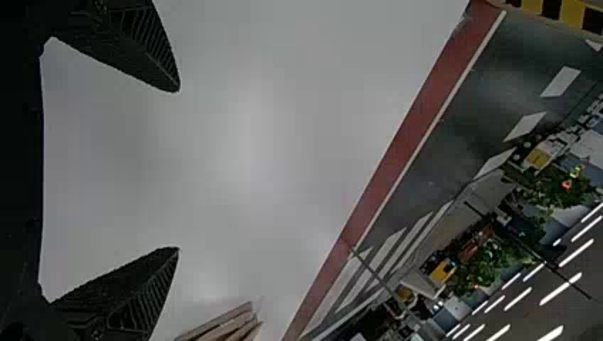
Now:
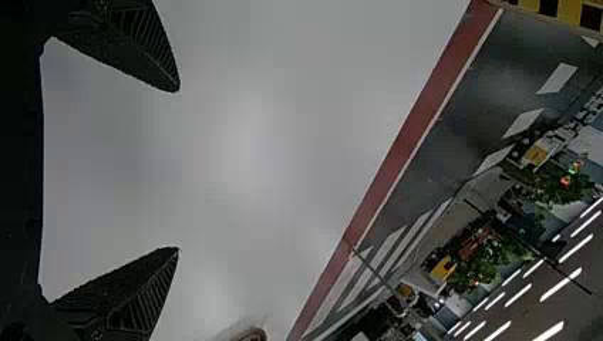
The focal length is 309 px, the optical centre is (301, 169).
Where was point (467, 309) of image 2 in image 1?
[466, 311]
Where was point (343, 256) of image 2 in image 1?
[342, 256]
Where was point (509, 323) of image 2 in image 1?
[508, 326]
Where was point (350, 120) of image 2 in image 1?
[348, 118]
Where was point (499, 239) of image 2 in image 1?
[500, 242]
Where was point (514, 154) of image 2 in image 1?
[515, 157]
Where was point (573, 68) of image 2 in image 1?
[576, 72]
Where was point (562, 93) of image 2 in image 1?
[565, 96]
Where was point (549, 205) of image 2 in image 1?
[550, 209]
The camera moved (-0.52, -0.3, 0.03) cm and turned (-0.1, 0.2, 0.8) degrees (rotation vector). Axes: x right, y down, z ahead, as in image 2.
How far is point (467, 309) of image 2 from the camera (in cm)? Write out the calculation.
Same point in image 1: (466, 311)
Lens distortion: small
Without the rotation = (466, 311) rotated by (0.1, -0.2, -0.8) degrees = (466, 308)
Shift in x = 466 - 467 = -1 px, too small to triangulate
Depth ≈ 905.1 cm
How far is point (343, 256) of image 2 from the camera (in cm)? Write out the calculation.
Same point in image 1: (342, 256)
Lens distortion: small
Without the rotation = (342, 256) rotated by (0.1, -0.2, -0.8) degrees = (342, 255)
Shift in x = 342 - 343 = -1 px, too small to triangulate
Depth ≈ 374.7 cm
